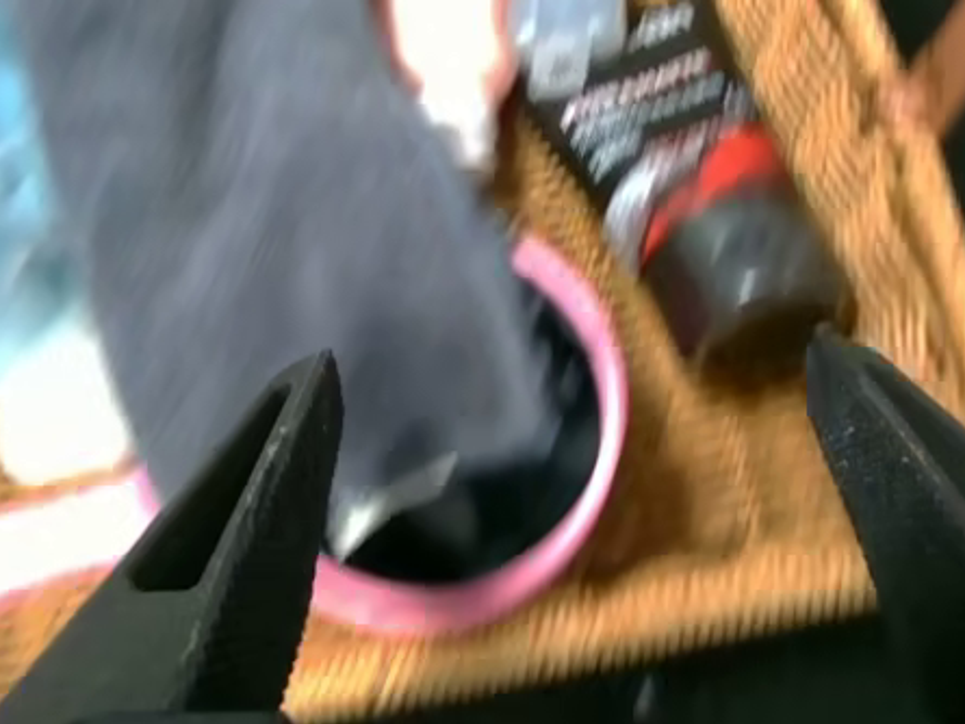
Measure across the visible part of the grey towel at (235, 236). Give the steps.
Real size ≈ 8.2 cm
Endpoints: (89, 276), (461, 175)
Size in the image = √((461 - 89)² + (276 - 175)²) = 385 px
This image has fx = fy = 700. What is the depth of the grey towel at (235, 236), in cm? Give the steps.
Distance = focal length · real size / size in the image = 700 · 8.2 / 385 = 14.9 cm
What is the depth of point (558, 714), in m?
0.199
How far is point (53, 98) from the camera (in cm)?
15.2
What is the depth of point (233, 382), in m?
0.143
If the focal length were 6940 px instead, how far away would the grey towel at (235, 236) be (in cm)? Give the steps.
Distance = focal length · real size / size in the image = 6940 · 8.2 / 385 = 147.8 cm
